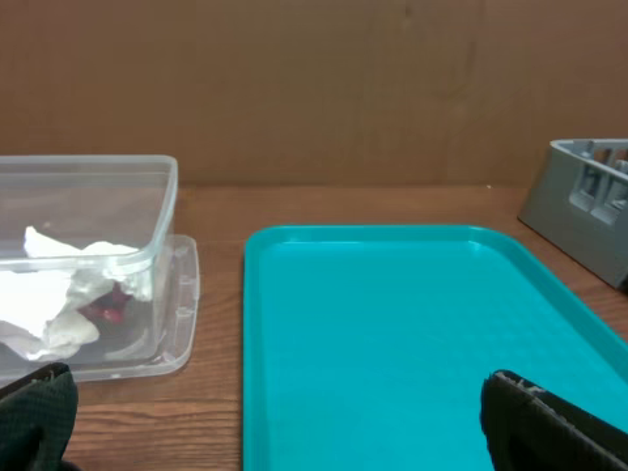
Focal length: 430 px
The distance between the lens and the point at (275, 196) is 580mm.
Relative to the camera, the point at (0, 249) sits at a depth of 412mm.
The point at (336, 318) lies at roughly 372mm from the camera.
